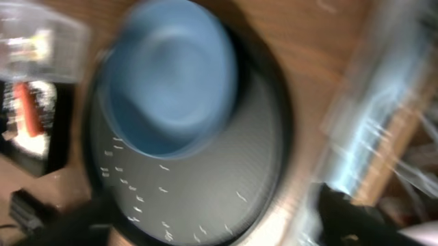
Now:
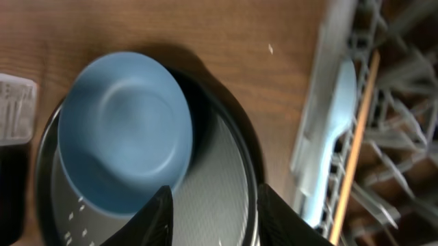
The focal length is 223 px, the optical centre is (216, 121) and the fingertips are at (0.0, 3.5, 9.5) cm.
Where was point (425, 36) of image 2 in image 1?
out of view
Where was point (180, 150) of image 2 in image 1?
[214, 108]
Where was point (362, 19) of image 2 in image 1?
out of view
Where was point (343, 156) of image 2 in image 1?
[380, 122]
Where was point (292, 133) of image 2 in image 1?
[329, 97]
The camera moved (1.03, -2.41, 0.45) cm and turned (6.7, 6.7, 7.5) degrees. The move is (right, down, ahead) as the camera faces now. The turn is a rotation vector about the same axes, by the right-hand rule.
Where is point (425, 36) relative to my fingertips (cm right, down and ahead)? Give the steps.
Same point in image 1: out of view, so can't triangulate
Estimated depth ≈ 21.6 cm
Right of the camera ≈ 20.4 cm
Down from the camera ≈ -8.4 cm
From the fingertips = (right, down, depth) - fingertips = (20.4, -8.4, 21.6) - (0.0, 3.5, 9.5) = (20.4, -11.9, 12.1) cm
Is that point where the fingertips would close? no
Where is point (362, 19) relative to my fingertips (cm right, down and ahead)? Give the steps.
Same point in image 1: out of view, so can't triangulate
Estimated depth ≈ 22.8 cm
Right of the camera ≈ 15.1 cm
Down from the camera ≈ -10.7 cm
From the fingertips = (right, down, depth) - fingertips = (15.1, -10.7, 22.8) - (0.0, 3.5, 9.5) = (15.1, -14.2, 13.3) cm
Is that point where the fingertips would close? no
